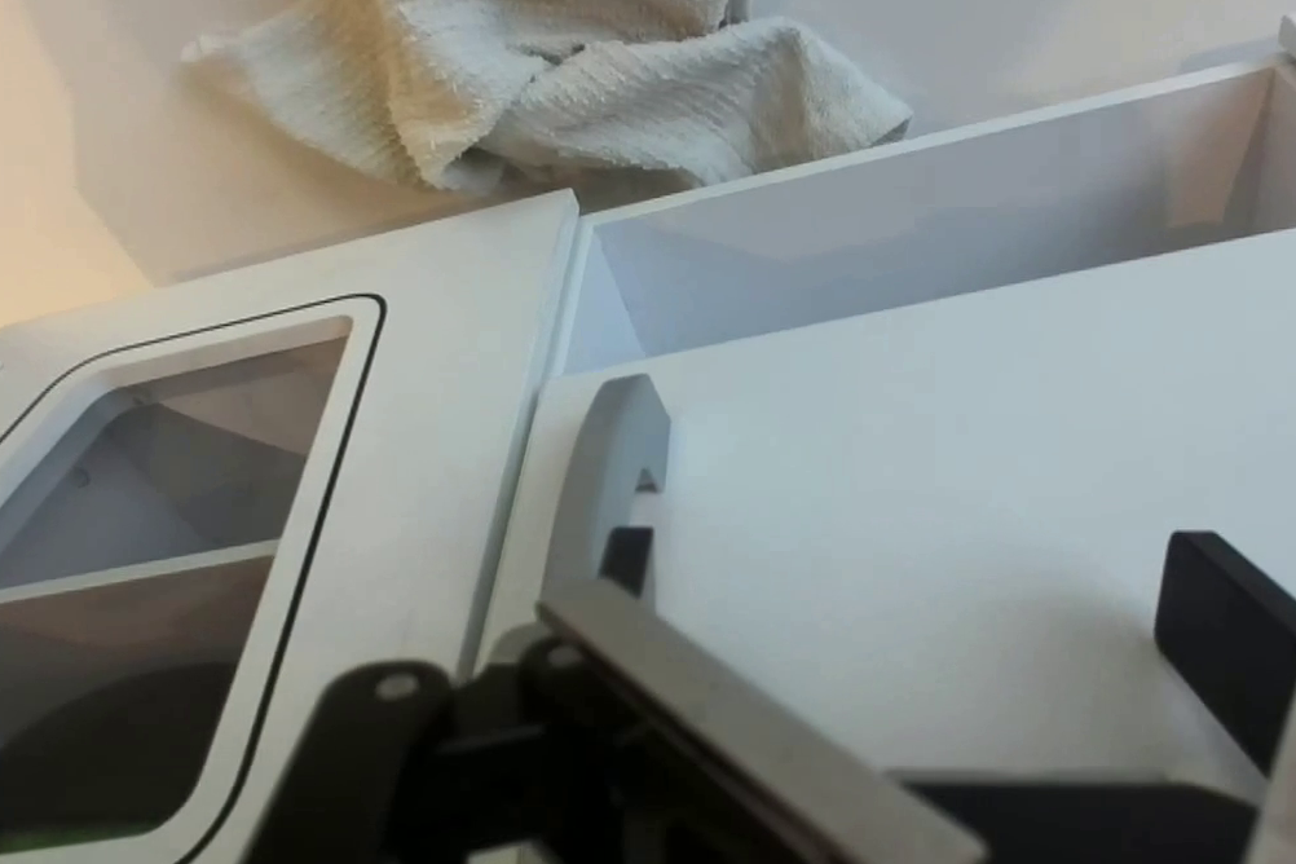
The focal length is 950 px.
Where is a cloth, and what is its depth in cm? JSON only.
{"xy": [547, 75], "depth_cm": 33.0}
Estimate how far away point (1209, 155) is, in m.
0.33
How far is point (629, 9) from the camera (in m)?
0.33
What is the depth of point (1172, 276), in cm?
23.8
